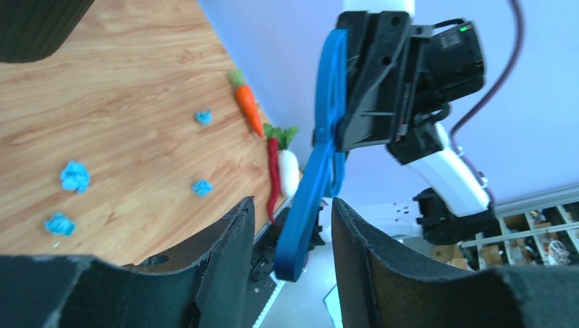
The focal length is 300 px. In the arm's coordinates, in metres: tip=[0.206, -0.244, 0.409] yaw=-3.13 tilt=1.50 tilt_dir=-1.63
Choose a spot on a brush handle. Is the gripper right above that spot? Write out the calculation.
Brush handle: at (311, 197)
Where the gripper would land: (291, 201)
Offset right in the picture: about -0.005 m (measured parallel to the ground, though from here the point appears right of the landing spot)
Offset up in the picture: about -0.006 m
Picture right, in the arm's axes = (cos(yaw), sin(yaw)) = (cos(-3.13), sin(-3.13)) = (-1.000, -0.012)
Picture up, in the arm's axes = (-sin(yaw), cos(yaw)) = (0.012, -1.000)
Move = offset right * picture right + offset up * picture up = -0.005 * (-1.000, -0.012) + (-0.006) * (0.012, -1.000) = (0.005, 0.006) m
Target = tip + move = (0.206, -0.244) + (0.005, 0.006) = (0.211, -0.238) m
Length of the move = sqrt(0.005^2 + 0.006^2) = 0.008 m
Lined up (within 0.02 m)? 0.008 < 0.02, so yes
